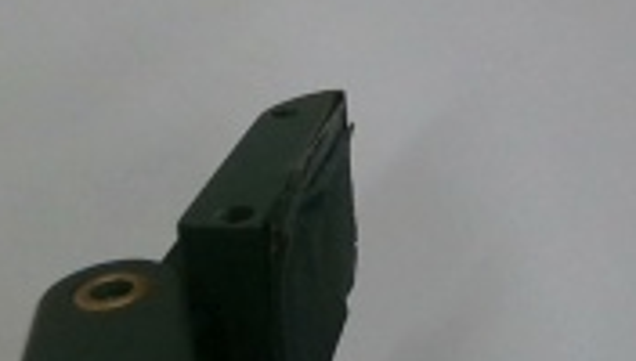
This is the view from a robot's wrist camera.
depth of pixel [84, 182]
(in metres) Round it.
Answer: 0.18
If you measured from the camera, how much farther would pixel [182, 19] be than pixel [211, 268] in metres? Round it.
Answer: 0.11
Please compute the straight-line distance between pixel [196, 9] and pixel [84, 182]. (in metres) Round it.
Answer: 0.05
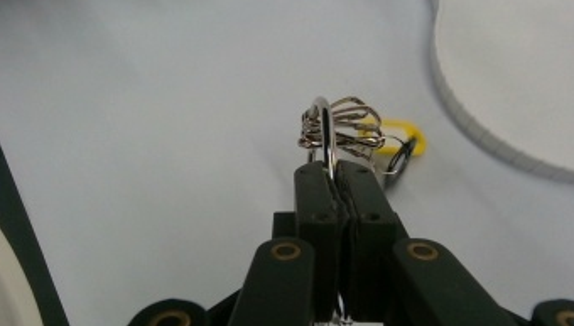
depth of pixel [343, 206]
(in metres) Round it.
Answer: 0.09
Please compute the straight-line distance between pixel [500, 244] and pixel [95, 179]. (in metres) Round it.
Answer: 0.25
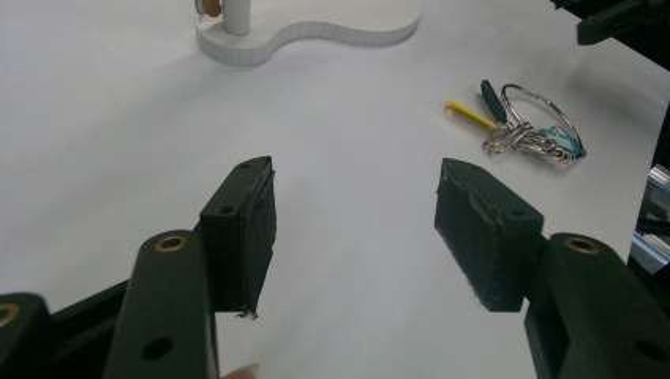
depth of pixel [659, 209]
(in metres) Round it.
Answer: 1.26
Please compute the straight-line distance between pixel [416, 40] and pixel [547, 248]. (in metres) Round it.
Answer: 0.31
